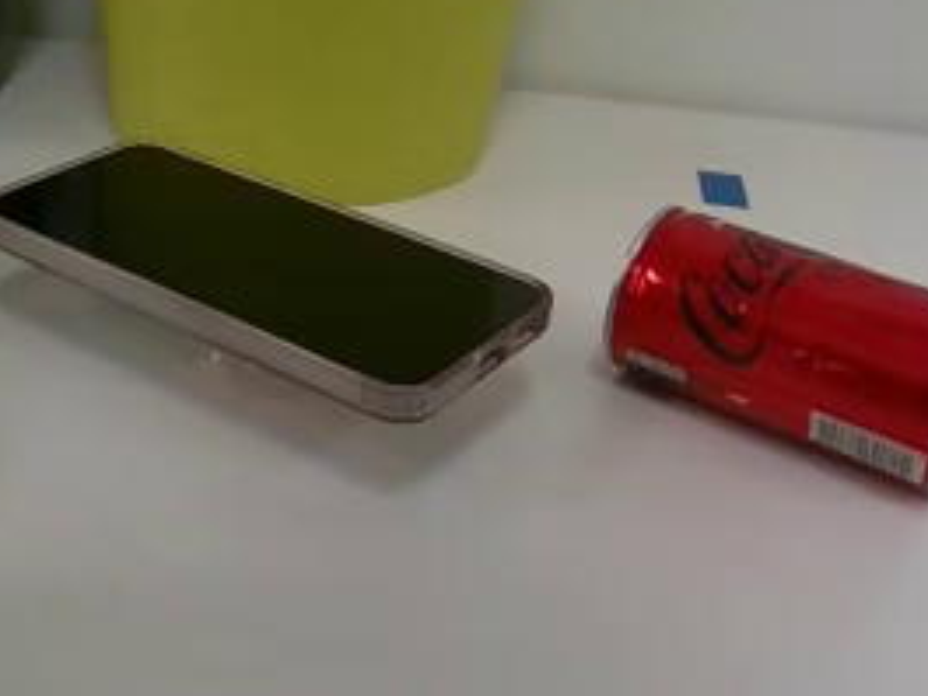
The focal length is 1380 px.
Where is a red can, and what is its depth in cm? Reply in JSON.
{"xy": [926, 389], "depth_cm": 35.7}
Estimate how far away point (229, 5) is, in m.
0.49
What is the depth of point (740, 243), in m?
0.40
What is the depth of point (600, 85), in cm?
66.9
